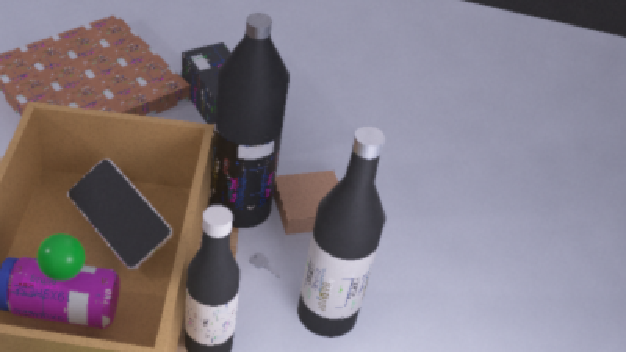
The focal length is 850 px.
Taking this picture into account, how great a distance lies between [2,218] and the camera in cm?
104.2

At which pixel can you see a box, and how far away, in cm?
(301, 197), 119.5 cm

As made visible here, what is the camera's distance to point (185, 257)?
97.5 cm

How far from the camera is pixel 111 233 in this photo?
3.587 feet

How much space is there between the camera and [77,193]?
112.8 cm

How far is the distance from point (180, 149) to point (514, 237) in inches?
18.82

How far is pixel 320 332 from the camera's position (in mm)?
1062

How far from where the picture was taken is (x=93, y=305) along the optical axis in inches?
38.33

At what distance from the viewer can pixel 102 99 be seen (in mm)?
1291

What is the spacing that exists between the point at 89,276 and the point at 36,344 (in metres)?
0.13

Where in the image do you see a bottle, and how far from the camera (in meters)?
(212, 291), 0.916 meters

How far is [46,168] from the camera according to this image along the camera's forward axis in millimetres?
1205

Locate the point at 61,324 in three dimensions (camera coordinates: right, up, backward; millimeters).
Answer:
(-311, -185, -1017)

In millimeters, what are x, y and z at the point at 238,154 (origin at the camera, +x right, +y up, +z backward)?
(-95, 28, -1081)
